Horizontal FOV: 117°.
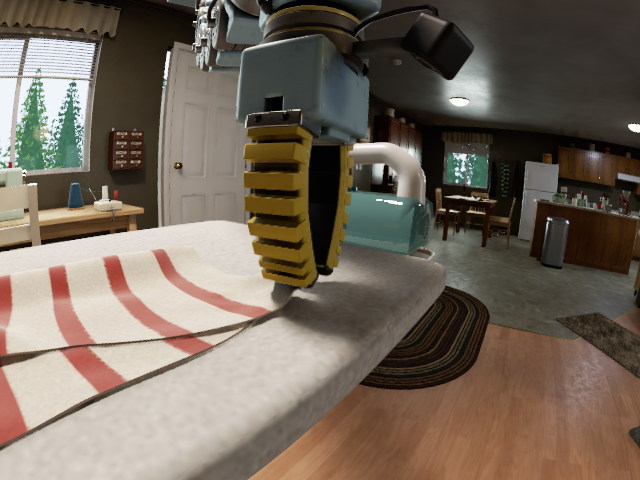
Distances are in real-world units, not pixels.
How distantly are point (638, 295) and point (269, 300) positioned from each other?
3.972 m

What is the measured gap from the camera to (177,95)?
6.953ft

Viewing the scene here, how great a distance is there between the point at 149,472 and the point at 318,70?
0.169 metres

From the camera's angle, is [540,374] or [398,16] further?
[398,16]

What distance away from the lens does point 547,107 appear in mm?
3689

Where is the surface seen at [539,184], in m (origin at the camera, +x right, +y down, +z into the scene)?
(4.427, -1.119, 5.156)

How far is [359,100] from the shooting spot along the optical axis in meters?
0.183

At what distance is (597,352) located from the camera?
4.714 feet

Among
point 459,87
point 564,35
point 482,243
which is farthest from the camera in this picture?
point 482,243

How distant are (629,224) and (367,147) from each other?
5.385 m

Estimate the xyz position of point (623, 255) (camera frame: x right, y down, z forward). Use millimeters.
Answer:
(4692, 240, 3200)

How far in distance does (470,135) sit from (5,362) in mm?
7719

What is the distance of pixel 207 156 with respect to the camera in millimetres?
2485

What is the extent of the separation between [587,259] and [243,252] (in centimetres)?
537.4

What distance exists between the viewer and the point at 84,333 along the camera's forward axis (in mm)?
117

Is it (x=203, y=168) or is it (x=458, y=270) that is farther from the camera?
(x=458, y=270)

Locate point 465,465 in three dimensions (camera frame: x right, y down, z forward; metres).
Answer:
(0.533, 0.826, 0.848)

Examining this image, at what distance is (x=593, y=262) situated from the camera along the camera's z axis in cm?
353.9

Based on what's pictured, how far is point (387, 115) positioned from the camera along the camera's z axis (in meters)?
4.847

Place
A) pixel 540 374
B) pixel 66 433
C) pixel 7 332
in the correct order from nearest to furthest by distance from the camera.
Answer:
pixel 66 433 → pixel 7 332 → pixel 540 374

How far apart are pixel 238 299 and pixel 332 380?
0.085 m

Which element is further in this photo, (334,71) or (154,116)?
(154,116)

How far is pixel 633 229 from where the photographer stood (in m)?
3.054
